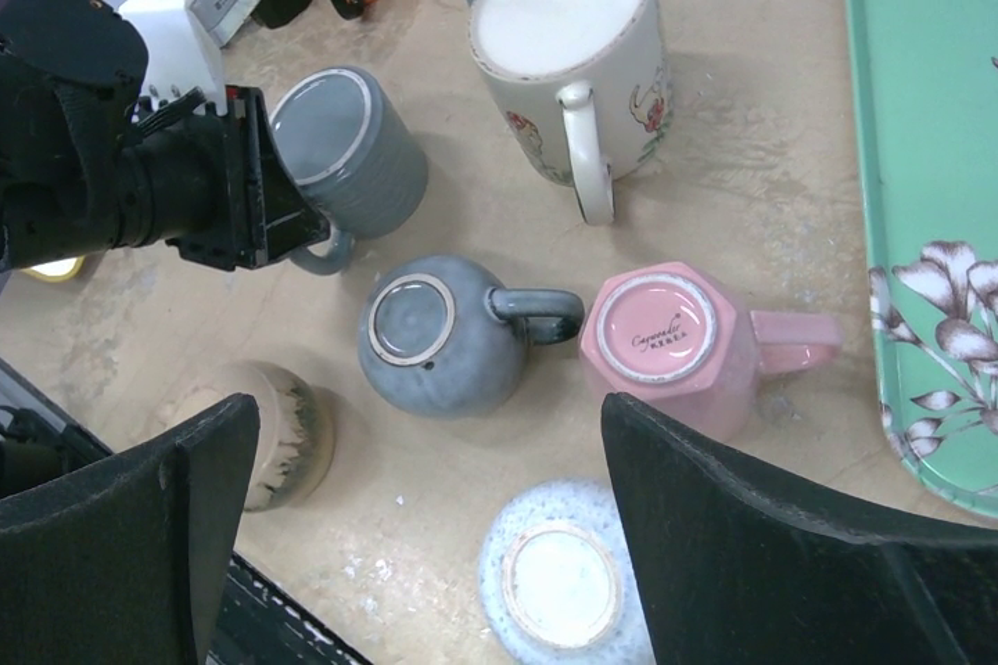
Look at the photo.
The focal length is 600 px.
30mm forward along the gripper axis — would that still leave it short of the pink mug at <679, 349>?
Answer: yep
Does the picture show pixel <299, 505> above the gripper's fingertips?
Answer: nope
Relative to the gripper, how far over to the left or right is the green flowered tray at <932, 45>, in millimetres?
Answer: 275mm right
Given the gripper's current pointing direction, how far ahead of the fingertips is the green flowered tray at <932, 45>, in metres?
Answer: around 0.250m
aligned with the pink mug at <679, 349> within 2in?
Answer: nope
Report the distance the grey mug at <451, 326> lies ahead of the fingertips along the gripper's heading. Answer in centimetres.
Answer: around 12.2cm
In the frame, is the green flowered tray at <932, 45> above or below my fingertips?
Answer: above
